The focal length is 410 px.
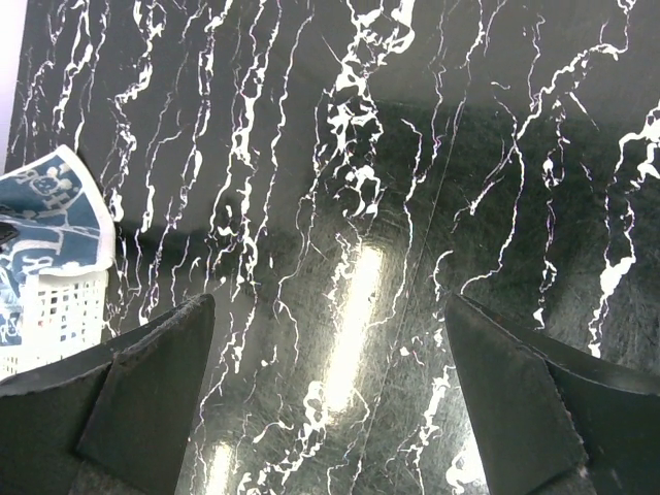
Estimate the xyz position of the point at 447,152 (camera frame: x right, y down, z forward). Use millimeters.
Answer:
(86, -76, 306)

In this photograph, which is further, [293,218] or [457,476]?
[293,218]

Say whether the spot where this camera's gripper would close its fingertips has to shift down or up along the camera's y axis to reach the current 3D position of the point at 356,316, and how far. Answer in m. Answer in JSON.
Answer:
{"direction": "down", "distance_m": 0.034}

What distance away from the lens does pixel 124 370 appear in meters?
0.085

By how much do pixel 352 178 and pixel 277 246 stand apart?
3.66 inches

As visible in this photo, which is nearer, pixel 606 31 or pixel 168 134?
pixel 606 31

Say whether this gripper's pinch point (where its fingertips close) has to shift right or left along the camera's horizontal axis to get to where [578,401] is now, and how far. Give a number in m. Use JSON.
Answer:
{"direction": "right", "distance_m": 0.045}

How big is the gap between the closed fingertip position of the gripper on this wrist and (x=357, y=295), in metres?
0.192

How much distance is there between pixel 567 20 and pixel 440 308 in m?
0.219

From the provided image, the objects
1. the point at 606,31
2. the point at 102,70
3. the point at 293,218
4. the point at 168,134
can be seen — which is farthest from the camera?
the point at 102,70

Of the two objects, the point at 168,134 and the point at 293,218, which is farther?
the point at 168,134

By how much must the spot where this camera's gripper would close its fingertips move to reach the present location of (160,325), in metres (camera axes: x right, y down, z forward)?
(-0.046, 0.001, -0.038)

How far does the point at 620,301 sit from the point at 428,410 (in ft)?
0.511

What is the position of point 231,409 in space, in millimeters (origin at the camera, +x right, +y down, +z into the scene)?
(-101, 156, 397)

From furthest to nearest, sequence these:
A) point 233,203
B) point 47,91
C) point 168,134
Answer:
point 47,91, point 168,134, point 233,203

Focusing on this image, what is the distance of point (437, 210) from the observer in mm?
310

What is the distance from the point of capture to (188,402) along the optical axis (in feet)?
0.403

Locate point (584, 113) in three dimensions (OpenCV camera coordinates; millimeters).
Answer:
(168, -93, 268)

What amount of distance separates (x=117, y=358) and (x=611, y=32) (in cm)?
33.2

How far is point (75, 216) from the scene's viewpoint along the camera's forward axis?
46.4cm

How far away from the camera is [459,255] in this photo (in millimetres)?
304

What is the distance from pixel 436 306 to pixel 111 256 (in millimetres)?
357

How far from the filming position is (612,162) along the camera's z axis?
0.262 m

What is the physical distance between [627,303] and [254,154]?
0.318 metres

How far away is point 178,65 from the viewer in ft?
1.372

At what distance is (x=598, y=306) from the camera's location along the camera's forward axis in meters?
0.267

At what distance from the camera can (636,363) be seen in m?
0.258
